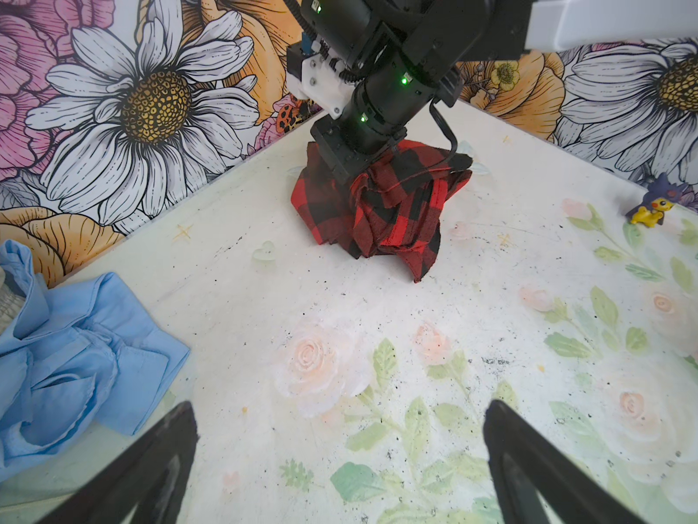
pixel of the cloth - column 368, row 217
